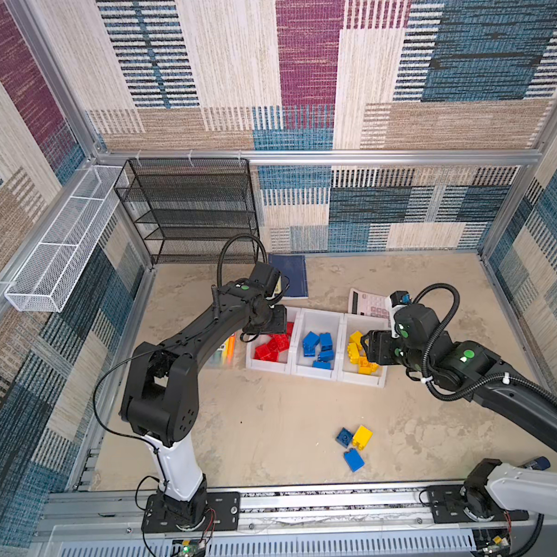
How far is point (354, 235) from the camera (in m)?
1.21
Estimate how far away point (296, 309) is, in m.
0.98
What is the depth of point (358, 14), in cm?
71.9
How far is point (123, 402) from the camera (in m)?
0.50
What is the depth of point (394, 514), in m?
0.75
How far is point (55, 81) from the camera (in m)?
0.79
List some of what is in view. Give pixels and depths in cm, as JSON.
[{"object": "blue lego", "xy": [352, 458], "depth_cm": 82.3}, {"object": "aluminium rail front", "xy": [378, 521], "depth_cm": 74.1}, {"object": "black wire shelf rack", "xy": [187, 210], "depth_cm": 111.2}, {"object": "white wire mesh basket", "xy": [44, 278], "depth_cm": 71.9}]
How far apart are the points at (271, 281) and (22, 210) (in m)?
0.53
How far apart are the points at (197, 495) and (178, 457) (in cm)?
14.5
